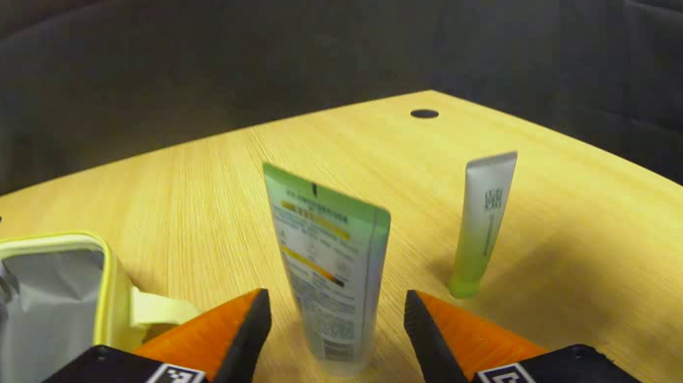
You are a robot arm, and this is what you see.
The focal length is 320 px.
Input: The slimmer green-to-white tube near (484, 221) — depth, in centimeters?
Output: 17.3 centimetres
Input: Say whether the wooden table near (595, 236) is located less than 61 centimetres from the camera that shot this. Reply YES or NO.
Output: YES
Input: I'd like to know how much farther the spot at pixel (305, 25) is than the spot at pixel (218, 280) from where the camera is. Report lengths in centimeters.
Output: 24.2 centimetres
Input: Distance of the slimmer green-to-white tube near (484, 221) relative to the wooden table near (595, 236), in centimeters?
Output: 20.5 centimetres
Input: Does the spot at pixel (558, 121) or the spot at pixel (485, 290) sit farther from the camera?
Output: the spot at pixel (558, 121)
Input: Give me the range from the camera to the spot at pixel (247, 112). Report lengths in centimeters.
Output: 54.8 centimetres
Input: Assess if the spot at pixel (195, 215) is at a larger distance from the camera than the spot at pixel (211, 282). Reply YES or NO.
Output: YES
